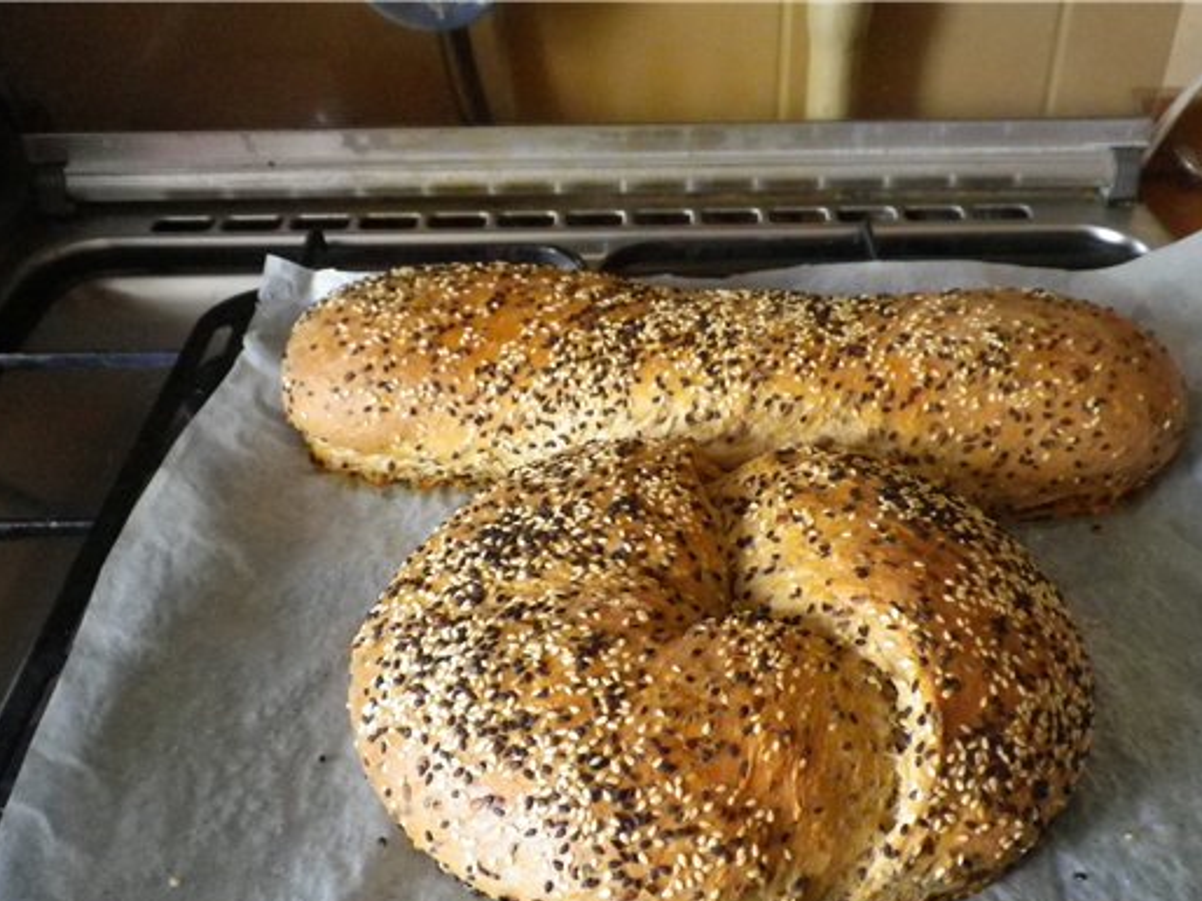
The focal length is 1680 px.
Can you tell how far the round seeded bread loaf at <716, 696> is from the camera? 490 millimetres.
Can you tell how far the spot at pixel <452, 408> is from the camera? 612 millimetres.
Can you tell how far the spot at pixel <627, 609> is from the camera? 512 millimetres.
Can you tell how far the spot at pixel <700, 796> is from the camera? 478 millimetres.
Can you tell how far the spot at pixel <1076, 354> is from the camera? 607 millimetres.
